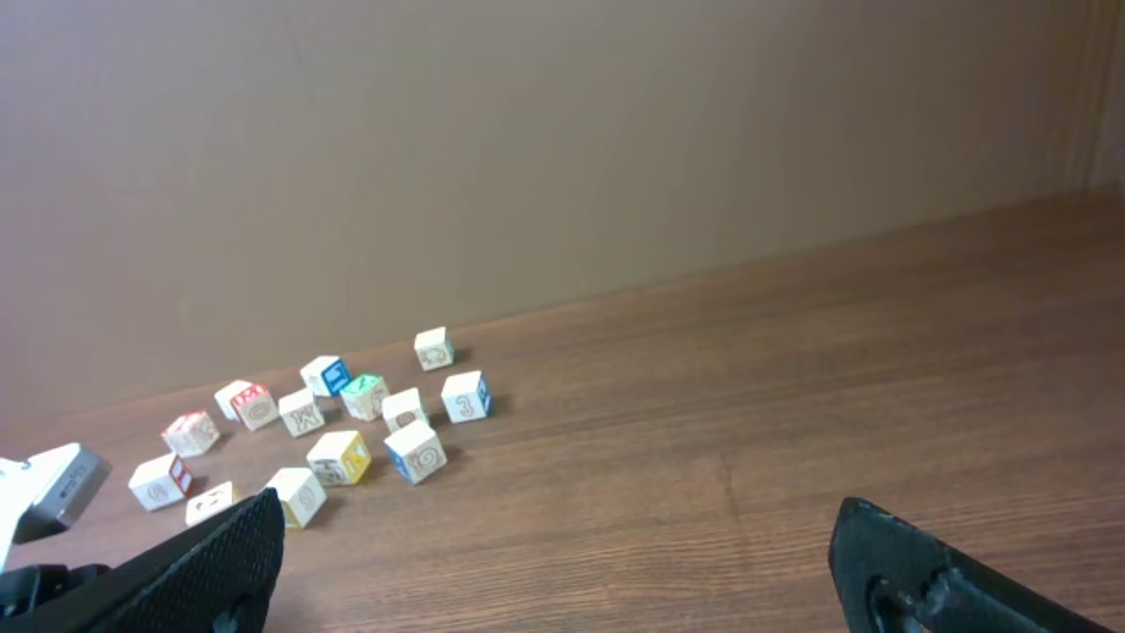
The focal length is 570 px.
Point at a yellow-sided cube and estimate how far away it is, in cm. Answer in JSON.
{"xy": [338, 456], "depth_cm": 41.6}
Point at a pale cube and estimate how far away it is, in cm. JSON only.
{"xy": [412, 442], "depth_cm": 40.7}
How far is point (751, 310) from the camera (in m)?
0.52
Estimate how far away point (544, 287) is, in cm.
63.0
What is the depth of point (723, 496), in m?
0.33
